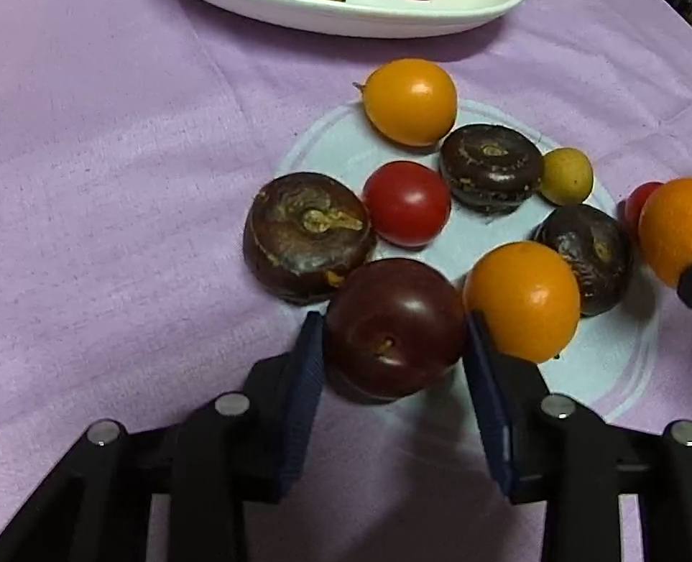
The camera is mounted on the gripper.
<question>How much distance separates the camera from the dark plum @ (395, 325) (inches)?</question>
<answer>4 in.</answer>
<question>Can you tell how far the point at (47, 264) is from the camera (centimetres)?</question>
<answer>13 cm.</answer>
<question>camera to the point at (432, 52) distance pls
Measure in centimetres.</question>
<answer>21 cm.</answer>
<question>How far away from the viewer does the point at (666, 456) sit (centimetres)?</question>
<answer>6 cm.</answer>
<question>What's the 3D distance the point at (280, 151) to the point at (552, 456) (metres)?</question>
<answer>0.14 m.</answer>
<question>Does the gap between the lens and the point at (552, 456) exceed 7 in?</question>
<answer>No.</answer>
